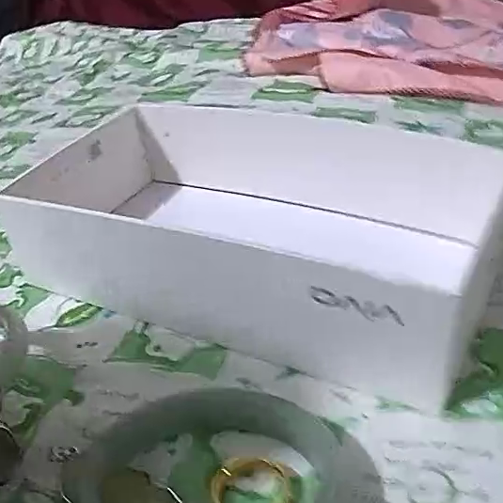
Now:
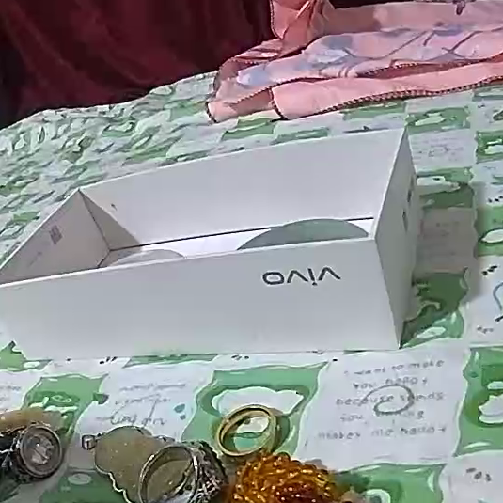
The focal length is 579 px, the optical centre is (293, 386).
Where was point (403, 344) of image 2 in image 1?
[447, 412]
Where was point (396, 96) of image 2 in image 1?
[455, 95]
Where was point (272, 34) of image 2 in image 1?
out of view
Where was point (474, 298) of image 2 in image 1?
out of view
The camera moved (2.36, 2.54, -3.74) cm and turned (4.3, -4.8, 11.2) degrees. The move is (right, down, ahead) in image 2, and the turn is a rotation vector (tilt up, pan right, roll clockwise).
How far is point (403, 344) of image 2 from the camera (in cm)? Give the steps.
In image 1: (447, 412)
Lens distortion: small
Without the rotation = (447, 412) rotated by (-4.3, 4.8, -11.2) degrees = (507, 421)
Parallax in x = 507 - 403 = 104 px
Pixels from centre = 507 - 293 = 214 px
Depth = (focal length · move right - pixels from centre · move ahead) / parallax = (579 · 2.36 - 214 · (-3.74)) / 104 = (1366.44 - (-800.36)) / 104 = 2166.8 / 104 = 20.8 cm
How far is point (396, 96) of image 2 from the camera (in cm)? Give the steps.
In image 1: (455, 95)
Lens distortion: too large to triangulate
Depth ≈ 37.8 cm
